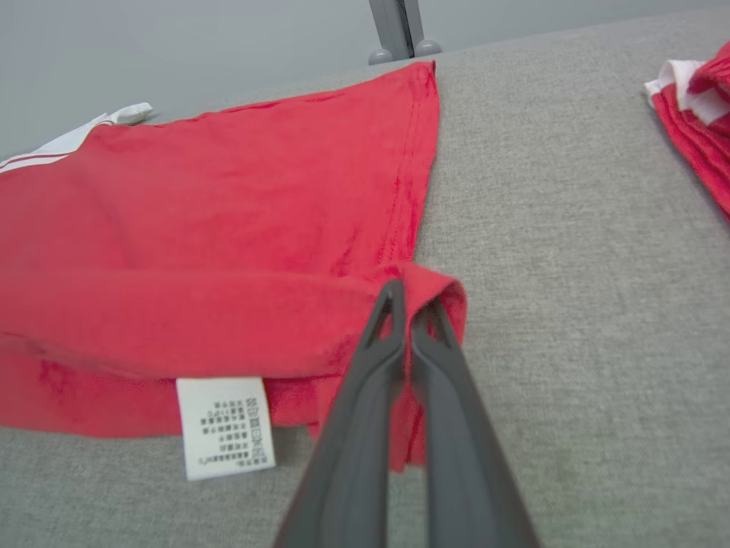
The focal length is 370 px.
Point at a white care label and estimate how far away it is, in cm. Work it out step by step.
Pixel: (225, 425)
Edge pixels: (221, 378), (231, 474)
Size in the image = sqrt((231 - 221)**2 + (474 - 378)**2) = 97 px
Actual size ~ 2.9 cm
Distance = focal length * actual size / size in the image = 370 * 2.9 / 97 = 11.1 cm
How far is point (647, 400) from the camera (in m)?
0.114
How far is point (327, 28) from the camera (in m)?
0.523
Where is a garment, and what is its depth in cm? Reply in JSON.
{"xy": [155, 230], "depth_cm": 19.8}
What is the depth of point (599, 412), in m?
0.115
